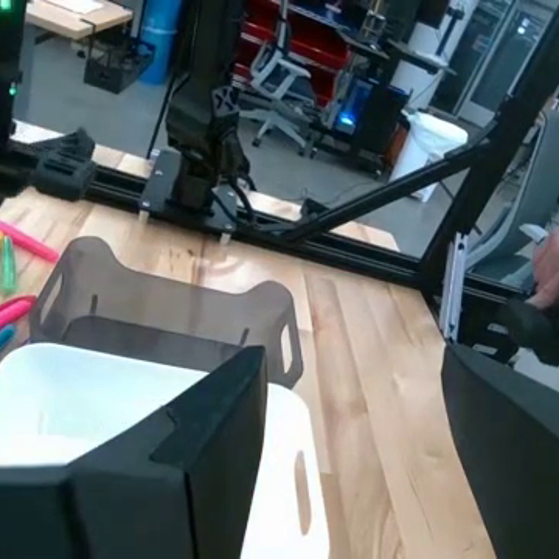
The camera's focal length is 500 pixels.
Question: Want the white tray at pixel (69, 395) farther from the image centre? Push it from which side, right or left?
Answer: right

Question: Scanning sideways across the image, starting from which edge, right or left, would the white tray at pixel (69, 395) turn up later?
Answer: right

